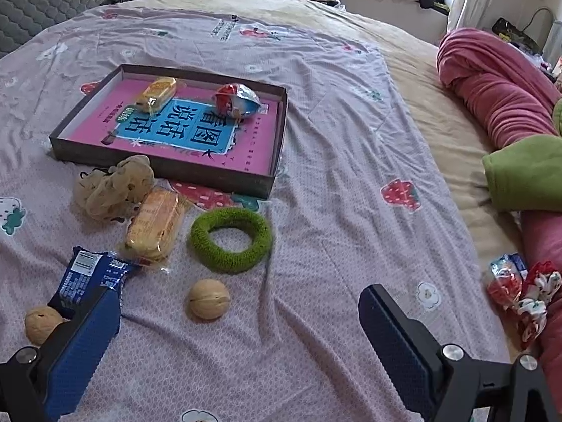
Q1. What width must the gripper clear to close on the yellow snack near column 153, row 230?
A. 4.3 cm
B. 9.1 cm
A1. A

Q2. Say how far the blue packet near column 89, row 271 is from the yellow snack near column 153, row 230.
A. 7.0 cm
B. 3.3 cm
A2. A

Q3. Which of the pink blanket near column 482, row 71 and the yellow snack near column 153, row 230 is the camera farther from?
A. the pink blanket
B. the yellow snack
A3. A

